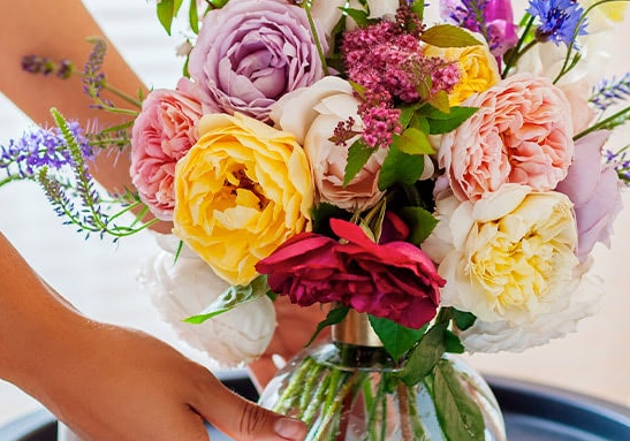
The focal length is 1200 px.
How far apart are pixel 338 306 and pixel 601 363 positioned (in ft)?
4.03

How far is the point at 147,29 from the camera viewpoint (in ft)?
6.20

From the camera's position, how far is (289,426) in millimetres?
772

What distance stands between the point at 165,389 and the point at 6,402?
4.33ft

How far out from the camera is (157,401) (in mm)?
737

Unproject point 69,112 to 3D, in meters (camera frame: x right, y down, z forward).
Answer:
(-0.21, -0.09, 1.04)

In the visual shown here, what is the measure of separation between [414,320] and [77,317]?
0.73 ft

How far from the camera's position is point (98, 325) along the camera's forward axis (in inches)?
30.0

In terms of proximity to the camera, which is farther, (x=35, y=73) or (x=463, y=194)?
(x=35, y=73)

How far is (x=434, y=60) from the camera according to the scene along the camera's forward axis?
0.67 m

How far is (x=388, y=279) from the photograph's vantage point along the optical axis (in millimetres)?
642

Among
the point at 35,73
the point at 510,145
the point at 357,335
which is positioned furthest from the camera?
the point at 35,73

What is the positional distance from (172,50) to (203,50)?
1.22 m

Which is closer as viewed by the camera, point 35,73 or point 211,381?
point 211,381

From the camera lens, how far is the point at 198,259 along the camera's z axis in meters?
0.78

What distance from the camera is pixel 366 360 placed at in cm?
80

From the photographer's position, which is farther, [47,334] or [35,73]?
[35,73]

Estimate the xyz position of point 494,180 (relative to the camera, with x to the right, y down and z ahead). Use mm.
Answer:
(101, -23, 668)

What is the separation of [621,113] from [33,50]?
542 mm

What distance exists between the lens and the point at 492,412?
0.83 metres

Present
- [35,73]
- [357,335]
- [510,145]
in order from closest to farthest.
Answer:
[510,145] < [357,335] < [35,73]

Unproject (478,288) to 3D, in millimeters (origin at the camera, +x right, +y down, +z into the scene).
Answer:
(95, 39, 690)

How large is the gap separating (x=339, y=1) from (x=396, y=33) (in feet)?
0.15
